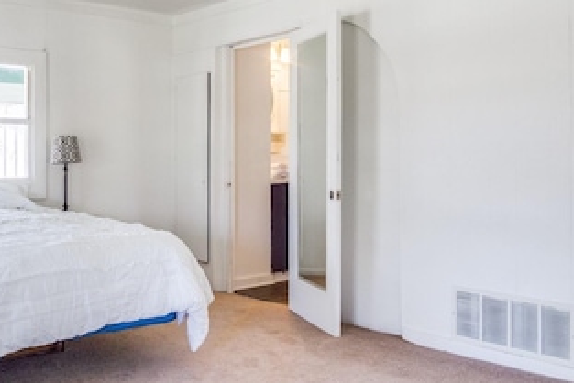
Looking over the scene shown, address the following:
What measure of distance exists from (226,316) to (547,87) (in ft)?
7.96

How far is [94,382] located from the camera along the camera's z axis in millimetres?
3116

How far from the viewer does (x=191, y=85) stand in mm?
5407

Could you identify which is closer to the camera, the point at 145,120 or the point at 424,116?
the point at 424,116

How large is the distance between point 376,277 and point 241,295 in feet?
4.44

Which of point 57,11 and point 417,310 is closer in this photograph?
point 417,310

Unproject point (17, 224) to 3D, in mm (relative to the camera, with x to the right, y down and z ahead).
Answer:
(-1473, 183, 3400)

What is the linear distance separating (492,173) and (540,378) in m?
1.04

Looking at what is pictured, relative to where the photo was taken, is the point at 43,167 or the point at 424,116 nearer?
the point at 424,116

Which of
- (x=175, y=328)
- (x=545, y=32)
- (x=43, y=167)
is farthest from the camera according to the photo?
(x=43, y=167)

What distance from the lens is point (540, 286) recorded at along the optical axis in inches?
138

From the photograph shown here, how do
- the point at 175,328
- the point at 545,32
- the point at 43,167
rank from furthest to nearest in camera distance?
the point at 43,167 → the point at 175,328 → the point at 545,32

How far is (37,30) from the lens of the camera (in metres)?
4.77

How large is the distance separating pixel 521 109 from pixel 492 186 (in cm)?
43

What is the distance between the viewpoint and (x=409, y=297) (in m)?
4.04

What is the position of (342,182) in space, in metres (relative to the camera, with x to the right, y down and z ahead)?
(0.33, -0.06, 4.25)

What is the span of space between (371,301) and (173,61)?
2.72m

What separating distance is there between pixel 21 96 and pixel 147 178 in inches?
50.3

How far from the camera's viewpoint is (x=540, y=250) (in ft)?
11.5

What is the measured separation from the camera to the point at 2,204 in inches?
166

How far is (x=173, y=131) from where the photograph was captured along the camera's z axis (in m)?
5.58

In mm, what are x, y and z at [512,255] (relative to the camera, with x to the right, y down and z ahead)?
(1145, 325, 3602)

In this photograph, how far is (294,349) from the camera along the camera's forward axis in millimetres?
3788
